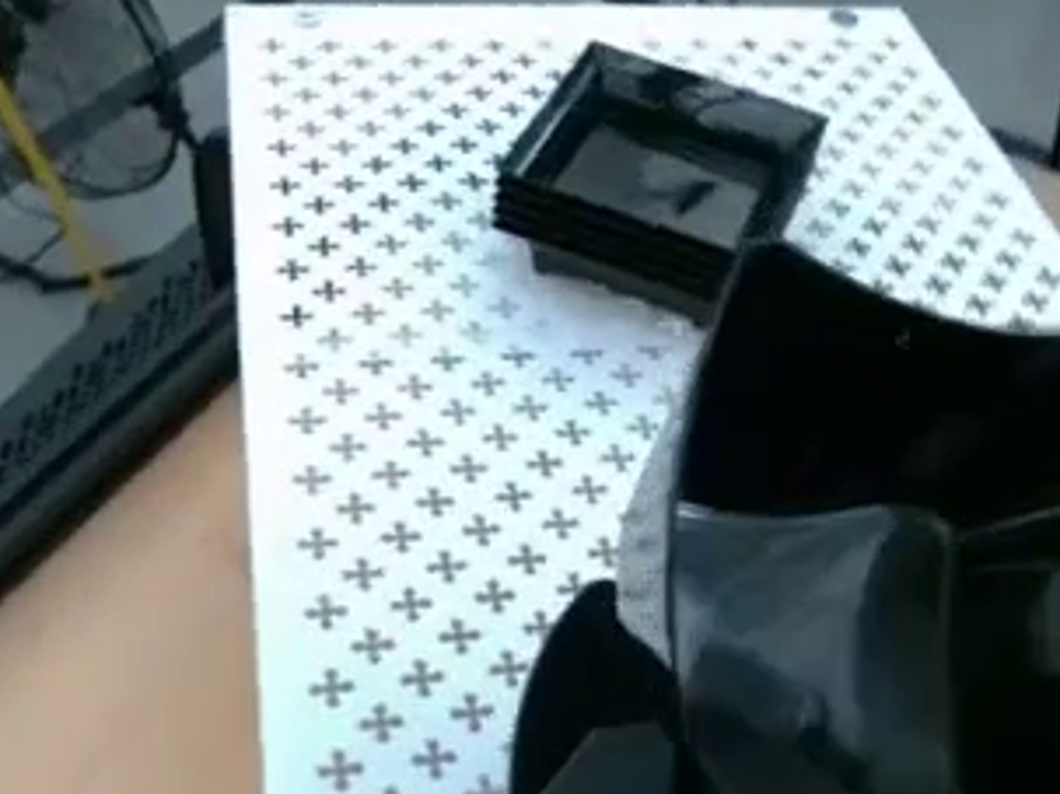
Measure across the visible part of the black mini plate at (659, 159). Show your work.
Real size ≈ 6.3 cm
Opposite edges: (517, 138), (784, 223)
Apparent size = √((784 − 517)² + (223 − 138)²) = 280 px
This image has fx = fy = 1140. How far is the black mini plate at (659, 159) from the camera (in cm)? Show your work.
Depth = focal length × real size ÷ apparent size = 1140 × 6.3 ÷ 280 = 25.6 cm
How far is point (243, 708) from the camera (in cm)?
34.3
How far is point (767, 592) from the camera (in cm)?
13.3
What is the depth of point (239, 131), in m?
0.29
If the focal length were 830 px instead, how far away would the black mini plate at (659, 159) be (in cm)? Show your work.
Depth = focal length × real size ÷ apparent size = 830 × 6.3 ÷ 280 = 18.7 cm
